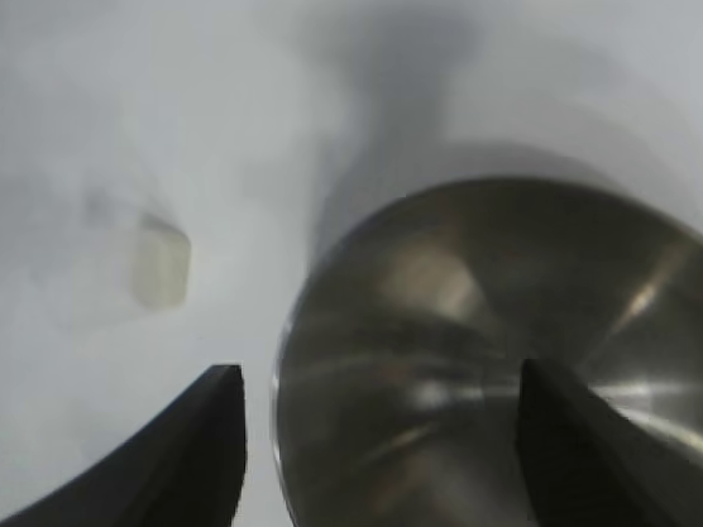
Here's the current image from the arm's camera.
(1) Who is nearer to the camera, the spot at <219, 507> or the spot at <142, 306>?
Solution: the spot at <219, 507>
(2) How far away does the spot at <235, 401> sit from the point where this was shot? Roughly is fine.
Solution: 115 millimetres
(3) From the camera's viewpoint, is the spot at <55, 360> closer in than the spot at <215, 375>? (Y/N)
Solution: N
